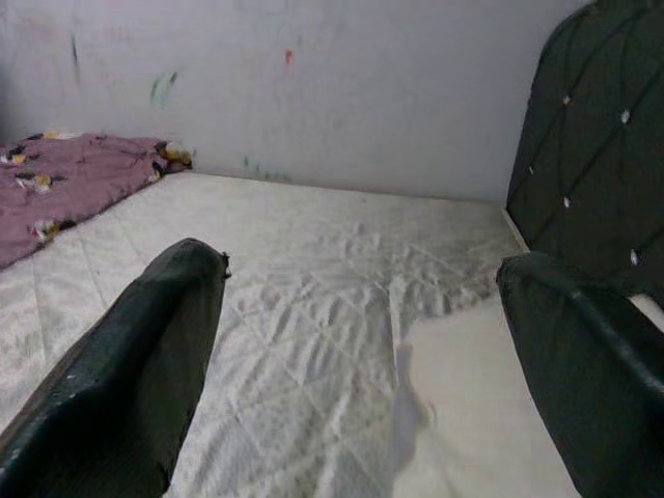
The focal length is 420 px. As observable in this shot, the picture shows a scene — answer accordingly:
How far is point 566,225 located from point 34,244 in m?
1.10

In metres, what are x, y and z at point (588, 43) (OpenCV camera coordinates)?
(0.505, -0.399, 0.832)

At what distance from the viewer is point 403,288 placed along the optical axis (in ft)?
2.73

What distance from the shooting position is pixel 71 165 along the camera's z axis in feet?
4.28

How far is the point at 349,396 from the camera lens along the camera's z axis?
0.58 m

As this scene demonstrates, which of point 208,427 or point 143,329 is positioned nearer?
point 143,329

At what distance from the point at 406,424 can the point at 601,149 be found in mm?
600

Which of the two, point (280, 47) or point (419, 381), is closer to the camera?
point (419, 381)

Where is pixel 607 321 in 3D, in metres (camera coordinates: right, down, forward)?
(0.044, 0.012, 0.067)

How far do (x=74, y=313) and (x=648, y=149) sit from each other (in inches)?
36.13

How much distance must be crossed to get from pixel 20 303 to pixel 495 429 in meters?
0.77

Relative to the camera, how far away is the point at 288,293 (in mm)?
797

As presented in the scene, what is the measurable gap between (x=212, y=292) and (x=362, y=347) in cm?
60.8

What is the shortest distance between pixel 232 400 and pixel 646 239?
0.60 meters

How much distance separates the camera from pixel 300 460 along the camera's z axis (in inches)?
19.22

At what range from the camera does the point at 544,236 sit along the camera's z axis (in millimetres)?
924

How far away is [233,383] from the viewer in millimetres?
585

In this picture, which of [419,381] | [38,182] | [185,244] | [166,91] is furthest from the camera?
[166,91]

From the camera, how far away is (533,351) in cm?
8.8

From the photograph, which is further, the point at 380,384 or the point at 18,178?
the point at 18,178

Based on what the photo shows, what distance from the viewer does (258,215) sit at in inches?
44.43

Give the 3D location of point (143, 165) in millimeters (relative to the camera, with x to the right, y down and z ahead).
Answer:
(-604, -256, 1349)

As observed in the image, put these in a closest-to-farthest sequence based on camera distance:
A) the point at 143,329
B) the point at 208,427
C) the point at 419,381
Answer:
the point at 143,329 < the point at 419,381 < the point at 208,427
